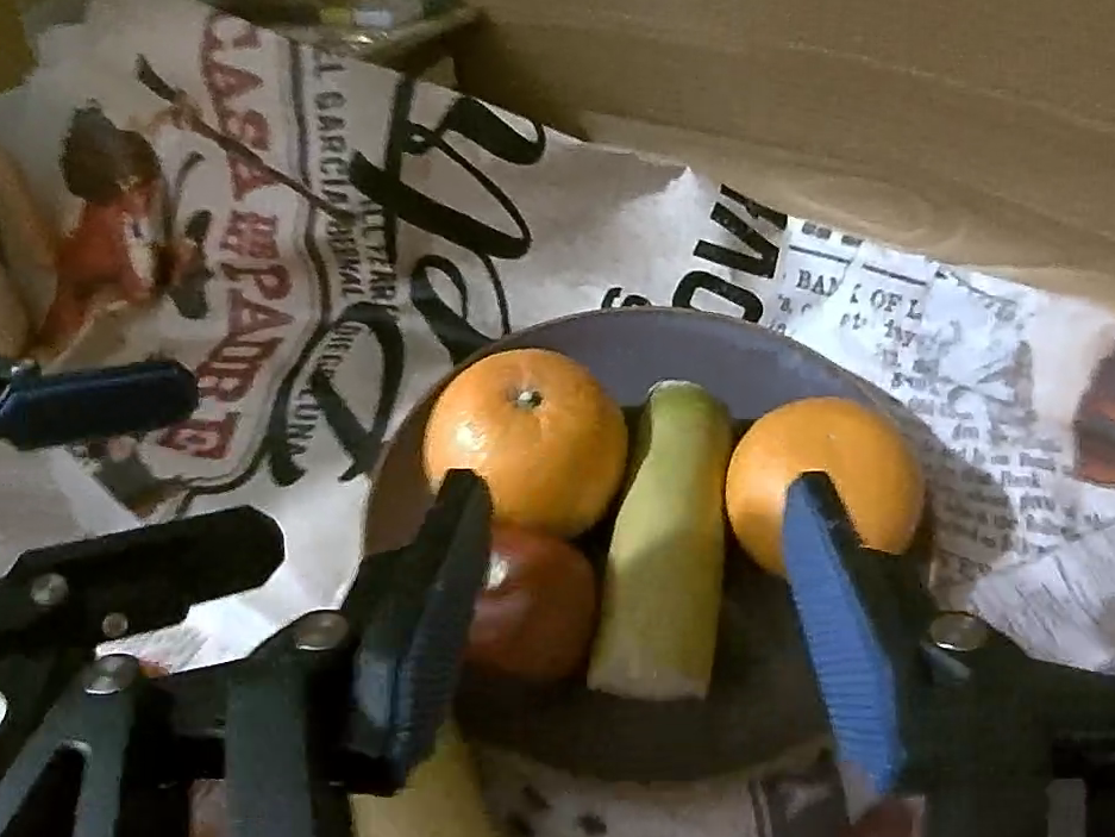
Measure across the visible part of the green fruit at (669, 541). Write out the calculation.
Actual span ~ 3.4 cm
Edges: (613, 532), (723, 550)
Span in pixels = sqrt((723 - 613)**2 + (550 - 532)**2) = 111 px
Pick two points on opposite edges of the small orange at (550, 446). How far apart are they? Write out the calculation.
Actual span ~ 6.3 cm
Edges: (441, 394), (620, 480)
Span in pixels = sqrt((620 - 441)**2 + (480 - 394)**2) = 199 px
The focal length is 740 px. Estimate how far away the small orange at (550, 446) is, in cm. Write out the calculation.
Depth = focal length * actual span / span in pixels = 740 * 6.3 / 199 = 23.4 cm
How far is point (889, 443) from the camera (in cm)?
21.5
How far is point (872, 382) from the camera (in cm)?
31.5
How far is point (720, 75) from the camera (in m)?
0.316
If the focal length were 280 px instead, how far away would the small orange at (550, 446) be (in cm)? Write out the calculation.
Depth = focal length * actual span / span in pixels = 280 * 6.3 / 199 = 8.9 cm
